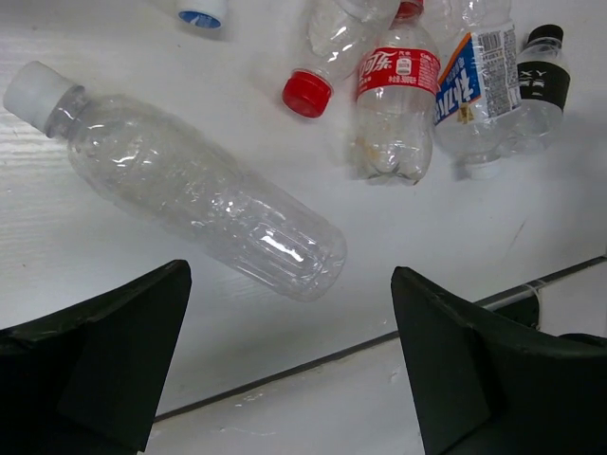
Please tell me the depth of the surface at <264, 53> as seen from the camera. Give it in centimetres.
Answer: 27.2 centimetres
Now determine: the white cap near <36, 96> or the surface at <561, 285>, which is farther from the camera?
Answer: the surface at <561, 285>
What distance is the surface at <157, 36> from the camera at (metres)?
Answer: 0.237 metres
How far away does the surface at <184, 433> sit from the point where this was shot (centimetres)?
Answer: 27.9 centimetres
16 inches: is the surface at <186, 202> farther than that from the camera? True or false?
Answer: false
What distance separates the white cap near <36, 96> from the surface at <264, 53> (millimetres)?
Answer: 148 millimetres
